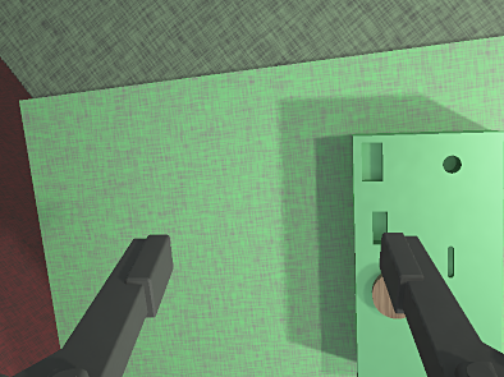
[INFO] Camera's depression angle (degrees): 75
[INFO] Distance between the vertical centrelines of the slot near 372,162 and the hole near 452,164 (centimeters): 5
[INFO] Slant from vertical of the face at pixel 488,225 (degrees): 90
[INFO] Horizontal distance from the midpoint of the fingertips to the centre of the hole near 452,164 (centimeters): 9
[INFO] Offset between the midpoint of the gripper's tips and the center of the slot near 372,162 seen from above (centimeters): 4
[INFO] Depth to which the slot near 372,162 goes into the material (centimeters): 1
